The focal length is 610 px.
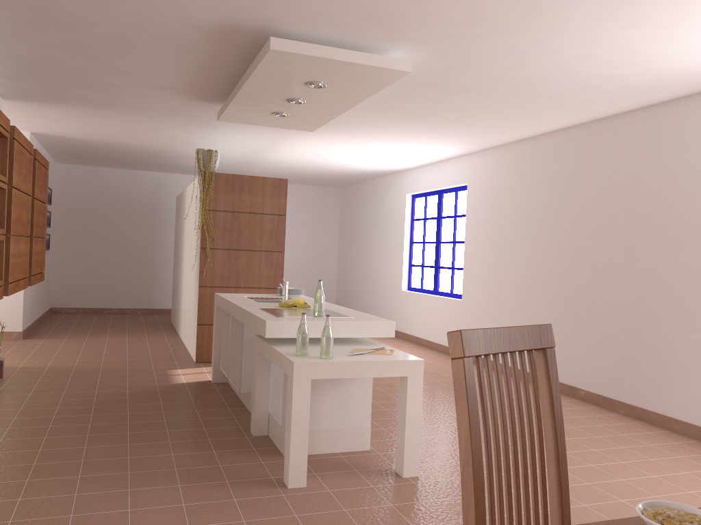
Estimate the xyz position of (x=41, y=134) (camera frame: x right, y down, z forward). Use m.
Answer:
(-3.76, -1.56, 7.39)

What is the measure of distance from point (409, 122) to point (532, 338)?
15.4 ft

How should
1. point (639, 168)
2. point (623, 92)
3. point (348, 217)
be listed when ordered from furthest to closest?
point (348, 217) → point (639, 168) → point (623, 92)

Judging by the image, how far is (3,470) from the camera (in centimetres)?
314

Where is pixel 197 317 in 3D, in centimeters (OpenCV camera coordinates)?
(-159, 57, 632)

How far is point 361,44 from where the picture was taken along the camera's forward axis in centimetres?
372

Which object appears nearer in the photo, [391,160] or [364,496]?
[364,496]

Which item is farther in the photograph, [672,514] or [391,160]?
[391,160]

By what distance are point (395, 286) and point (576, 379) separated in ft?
13.3

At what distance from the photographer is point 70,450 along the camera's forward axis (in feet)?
11.4

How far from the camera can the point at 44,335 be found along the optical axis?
7.66 m

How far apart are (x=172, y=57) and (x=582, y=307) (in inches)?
157

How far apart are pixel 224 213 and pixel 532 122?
3.20 meters

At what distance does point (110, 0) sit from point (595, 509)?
142 inches

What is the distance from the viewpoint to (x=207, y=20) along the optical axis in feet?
11.3

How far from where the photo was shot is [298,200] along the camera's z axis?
11.5 m

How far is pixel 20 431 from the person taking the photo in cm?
380

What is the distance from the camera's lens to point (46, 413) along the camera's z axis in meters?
4.21

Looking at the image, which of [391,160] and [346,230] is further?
[346,230]

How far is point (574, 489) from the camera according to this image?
3.26 m

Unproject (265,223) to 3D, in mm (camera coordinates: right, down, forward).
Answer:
(-911, -424, 6544)

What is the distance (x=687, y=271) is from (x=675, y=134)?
1.05 meters

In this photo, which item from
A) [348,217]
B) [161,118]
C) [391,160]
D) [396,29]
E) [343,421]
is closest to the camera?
[396,29]
